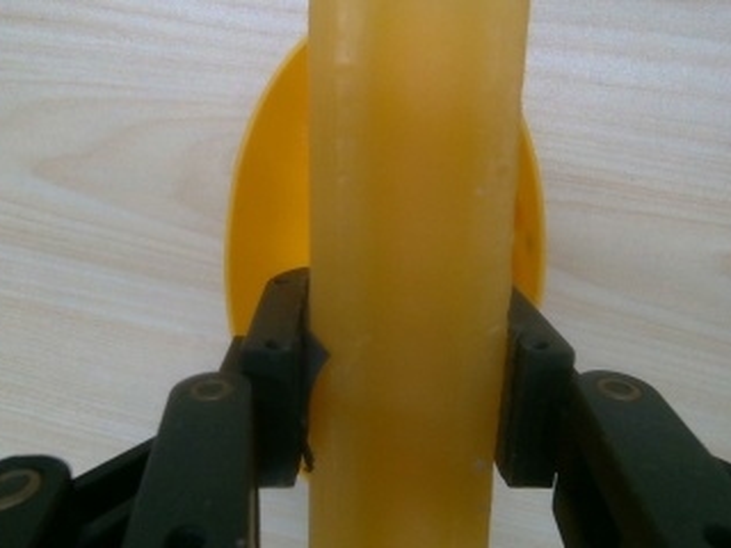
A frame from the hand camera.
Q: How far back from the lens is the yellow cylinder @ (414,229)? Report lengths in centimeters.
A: 7.1 centimeters
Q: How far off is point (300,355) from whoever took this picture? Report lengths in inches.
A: 3.1 inches
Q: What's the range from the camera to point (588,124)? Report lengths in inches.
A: 6.4 inches
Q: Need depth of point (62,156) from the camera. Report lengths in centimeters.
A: 17.7 centimeters
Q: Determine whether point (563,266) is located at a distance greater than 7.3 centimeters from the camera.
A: yes
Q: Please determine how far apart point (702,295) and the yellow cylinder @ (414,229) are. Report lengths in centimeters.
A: 14.6 centimeters
